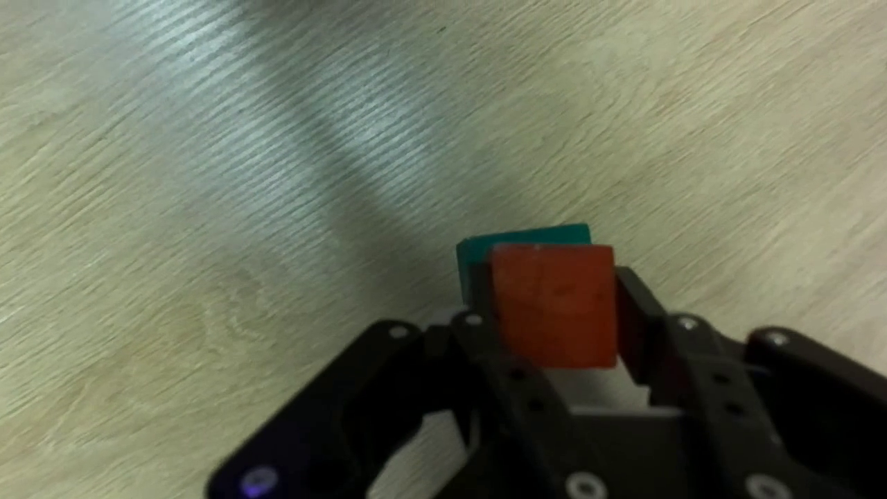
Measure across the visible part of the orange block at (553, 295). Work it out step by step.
Real size ≈ 3.7 cm
Edge pixels: (553, 245), (553, 367)
Size in pixels = 367 - 245 = 122 px
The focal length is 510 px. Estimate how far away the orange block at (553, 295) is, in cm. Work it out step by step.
Depth = focal length * real size / size in pixels = 510 * 3.7 / 122 = 15.5 cm
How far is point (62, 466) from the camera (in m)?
0.237
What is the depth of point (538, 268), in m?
0.157
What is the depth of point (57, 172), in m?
0.244
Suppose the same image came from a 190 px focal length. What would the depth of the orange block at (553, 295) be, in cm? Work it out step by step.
Depth = focal length * real size / size in pixels = 190 * 3.7 / 122 = 5.8 cm
